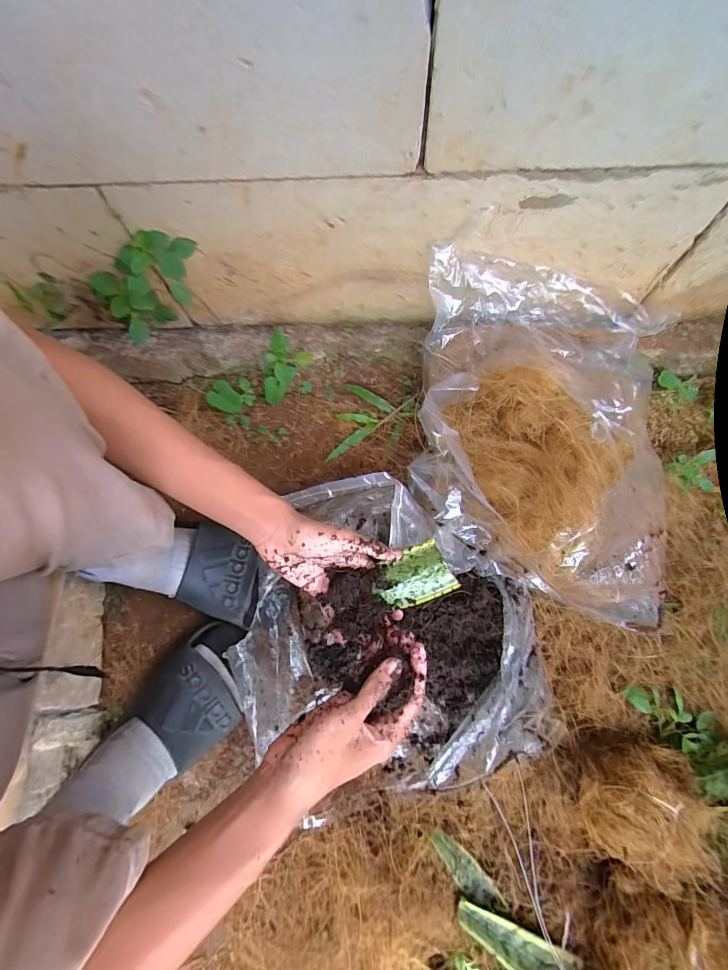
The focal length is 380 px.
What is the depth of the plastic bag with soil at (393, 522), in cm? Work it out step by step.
Endpoints: (227, 655), (540, 655)
Physical span ≈ 36.3 cm
Apparent span = 540 - 227 = 313 px
Distance = focal length · physical span / apparent span = 380 · 36.3 / 313 = 44.1 cm
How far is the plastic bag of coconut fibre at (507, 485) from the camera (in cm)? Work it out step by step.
Endpoints: (547, 268), (547, 596)
Physical span ≈ 37.1 cm
Apparent span = 596 - 268 = 328 px
Distance = focal length · physical span / apparent span = 380 · 37.1 / 328 = 43.0 cm
